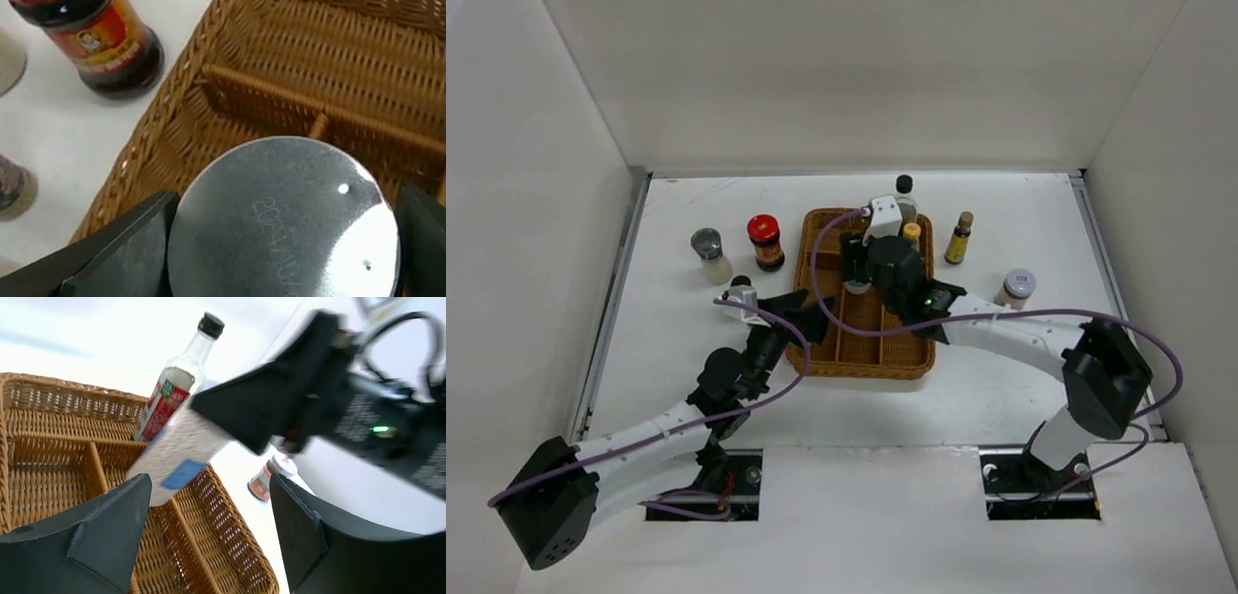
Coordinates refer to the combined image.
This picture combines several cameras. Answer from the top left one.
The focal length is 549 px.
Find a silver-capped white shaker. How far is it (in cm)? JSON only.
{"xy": [282, 271], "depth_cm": 12.3}
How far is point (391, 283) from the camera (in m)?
0.122
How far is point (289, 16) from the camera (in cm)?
43.2
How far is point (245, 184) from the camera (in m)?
0.132
